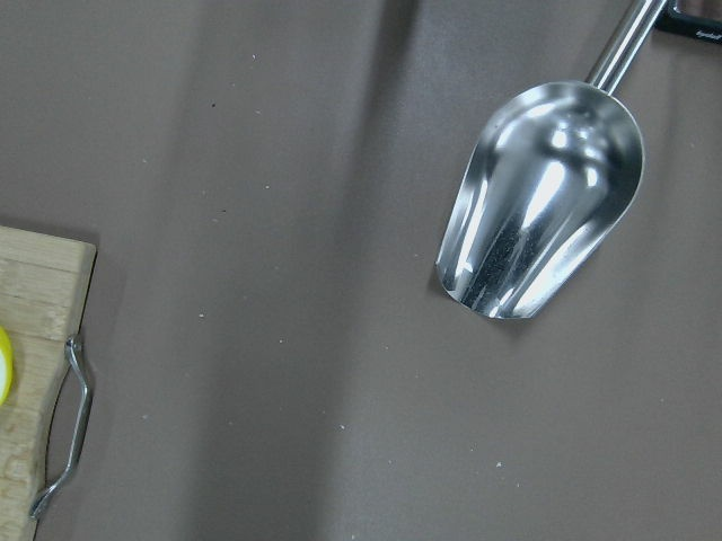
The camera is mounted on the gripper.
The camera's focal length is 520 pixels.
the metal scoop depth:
0.319 meters.
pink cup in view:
False.
